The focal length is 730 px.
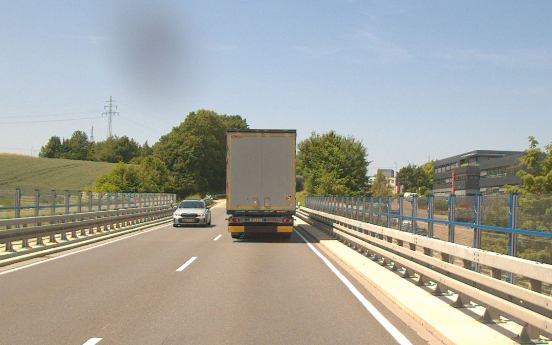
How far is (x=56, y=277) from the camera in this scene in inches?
578

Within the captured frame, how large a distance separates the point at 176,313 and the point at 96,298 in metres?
2.07

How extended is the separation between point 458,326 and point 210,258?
11.4 metres

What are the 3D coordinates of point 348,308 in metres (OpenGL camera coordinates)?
(1.07, -1.90, -10.70)

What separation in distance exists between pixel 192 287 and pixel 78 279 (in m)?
2.64

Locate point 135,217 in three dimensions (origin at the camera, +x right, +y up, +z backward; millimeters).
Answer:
(-7023, -2130, -36777)

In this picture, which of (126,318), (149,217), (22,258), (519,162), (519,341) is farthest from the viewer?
(149,217)

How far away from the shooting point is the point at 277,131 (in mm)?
26378

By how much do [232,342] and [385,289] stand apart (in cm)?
502

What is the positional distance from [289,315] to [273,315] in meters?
0.25

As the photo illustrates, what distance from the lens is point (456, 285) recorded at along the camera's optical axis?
9.73 meters

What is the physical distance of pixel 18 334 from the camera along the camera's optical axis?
28.1 ft

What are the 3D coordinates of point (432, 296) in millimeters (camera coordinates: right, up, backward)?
(2480, -1864, -11504)

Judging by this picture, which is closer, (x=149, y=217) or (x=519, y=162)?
(x=519, y=162)

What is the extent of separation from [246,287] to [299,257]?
670 cm

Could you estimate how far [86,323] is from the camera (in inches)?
365

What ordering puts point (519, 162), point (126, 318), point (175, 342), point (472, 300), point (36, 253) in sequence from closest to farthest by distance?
point (175, 342) < point (126, 318) < point (472, 300) < point (36, 253) < point (519, 162)

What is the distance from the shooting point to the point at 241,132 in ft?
86.0

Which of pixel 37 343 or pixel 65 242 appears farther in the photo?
pixel 65 242

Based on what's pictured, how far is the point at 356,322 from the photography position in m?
9.42

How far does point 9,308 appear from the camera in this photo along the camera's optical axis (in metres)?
10.5

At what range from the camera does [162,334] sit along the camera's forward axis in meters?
8.65

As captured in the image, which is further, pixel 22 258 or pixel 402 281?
pixel 22 258
